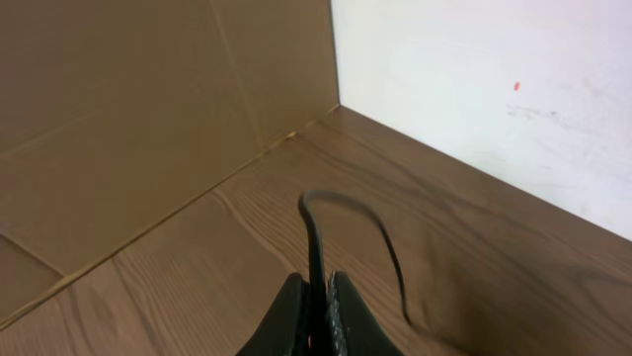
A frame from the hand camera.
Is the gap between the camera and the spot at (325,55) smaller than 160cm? Yes.
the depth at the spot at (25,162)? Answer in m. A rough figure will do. It's roughly 0.39m from the lens.
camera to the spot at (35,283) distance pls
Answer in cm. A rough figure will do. Close to 46cm.
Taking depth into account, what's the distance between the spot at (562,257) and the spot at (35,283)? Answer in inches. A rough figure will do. Close to 29in.
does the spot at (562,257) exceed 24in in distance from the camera No.
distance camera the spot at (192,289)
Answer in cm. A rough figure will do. Estimated at 46cm.
